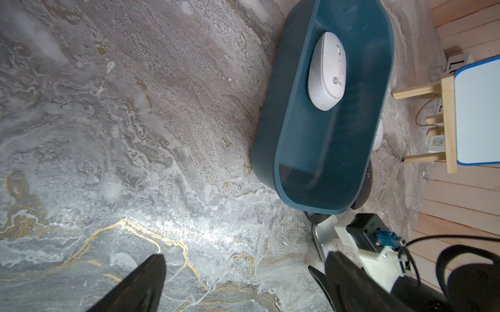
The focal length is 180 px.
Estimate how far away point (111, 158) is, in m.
0.15
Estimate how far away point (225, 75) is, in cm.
19.1
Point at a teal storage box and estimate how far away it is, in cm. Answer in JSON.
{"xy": [311, 148], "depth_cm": 26.4}
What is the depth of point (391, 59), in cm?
21.8
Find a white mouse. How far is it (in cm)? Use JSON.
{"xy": [327, 69], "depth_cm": 22.0}
